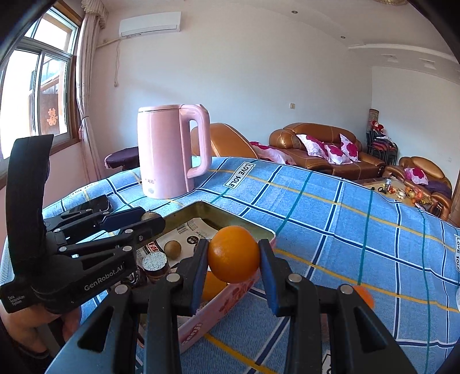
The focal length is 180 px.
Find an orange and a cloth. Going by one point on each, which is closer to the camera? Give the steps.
Orange: at (233, 255), depth ≈ 10.3 cm
Cloth: at (339, 233), depth ≈ 26.2 cm
Depths: 10.3 < 26.2
Closer to the camera: orange
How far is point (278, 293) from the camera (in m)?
0.069
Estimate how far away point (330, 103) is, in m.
2.497
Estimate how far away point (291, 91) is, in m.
2.252
